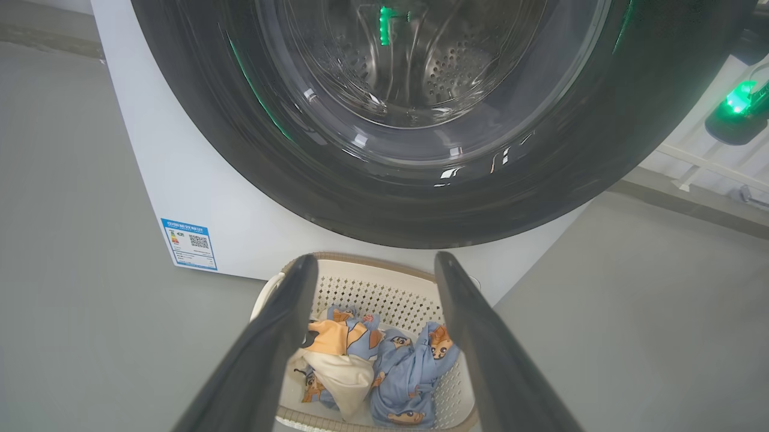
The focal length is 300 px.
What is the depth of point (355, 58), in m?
0.31
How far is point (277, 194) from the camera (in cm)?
33.8
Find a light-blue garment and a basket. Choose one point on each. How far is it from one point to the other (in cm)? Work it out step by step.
Light-blue garment: pixel (401, 395), depth ≈ 37.9 cm
Basket: pixel (391, 290), depth ≈ 48.2 cm
Offset across the image ≈ 10.7 cm
Depth offset = 48.2 - 37.9 = 10.3 cm
Total distance = sqrt(offset across the image^2 + depth offset^2) = sqrt(10.7^2 + 10.3^2) = 14.9 cm
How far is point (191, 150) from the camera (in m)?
0.34
